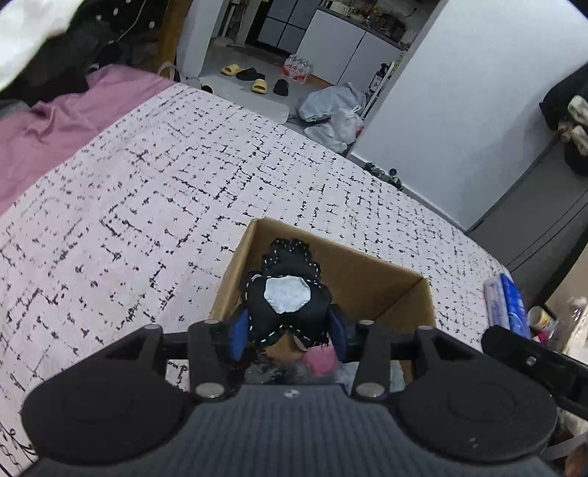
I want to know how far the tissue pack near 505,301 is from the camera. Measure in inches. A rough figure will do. Approximately 16 inches.
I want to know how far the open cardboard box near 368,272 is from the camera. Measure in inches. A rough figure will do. Approximately 8 inches.
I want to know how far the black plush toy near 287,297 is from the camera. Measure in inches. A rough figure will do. Approximately 6 inches.
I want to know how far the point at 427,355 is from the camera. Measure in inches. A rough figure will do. Approximately 3 inches.
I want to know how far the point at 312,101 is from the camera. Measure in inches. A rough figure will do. Approximately 57 inches.
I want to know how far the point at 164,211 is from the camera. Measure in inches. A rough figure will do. Approximately 11 inches.
